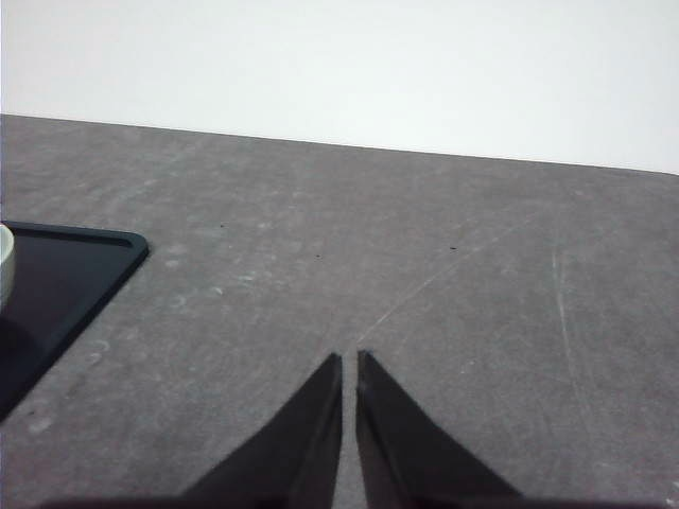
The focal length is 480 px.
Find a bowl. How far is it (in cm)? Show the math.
Pixel: (5, 235)
Edges: (7, 227), (7, 301)
Size in pixels = 301 - 227 = 74 px
Real size: about 4.9 cm
Depth = focal length * real size / size in pixels = 480 * 4.9 / 74 = 31.8 cm
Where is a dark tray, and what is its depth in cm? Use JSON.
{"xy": [71, 269], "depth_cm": 37.9}
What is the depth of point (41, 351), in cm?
29.6
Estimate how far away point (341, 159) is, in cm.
65.5
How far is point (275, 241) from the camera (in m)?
0.45
